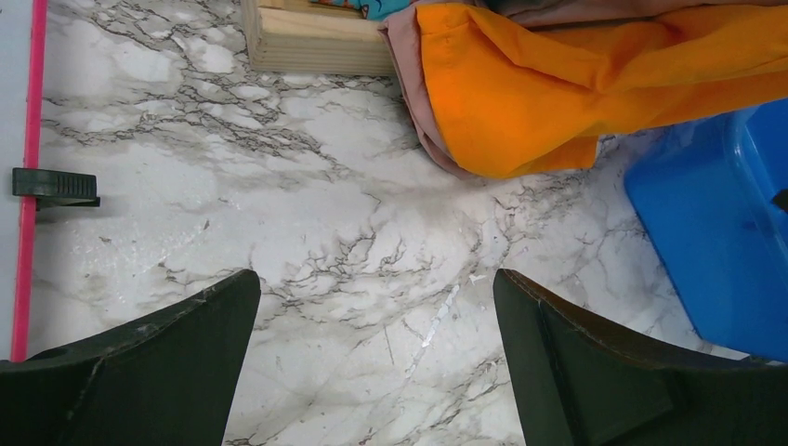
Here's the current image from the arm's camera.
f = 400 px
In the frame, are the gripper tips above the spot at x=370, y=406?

Yes

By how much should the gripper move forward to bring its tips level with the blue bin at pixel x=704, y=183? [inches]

8.2 inches

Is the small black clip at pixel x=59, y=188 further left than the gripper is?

Yes

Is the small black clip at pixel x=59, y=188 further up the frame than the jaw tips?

Yes

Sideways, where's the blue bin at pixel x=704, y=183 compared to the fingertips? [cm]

Right 32.0 centimetres

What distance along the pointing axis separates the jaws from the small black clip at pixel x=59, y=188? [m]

0.058 metres

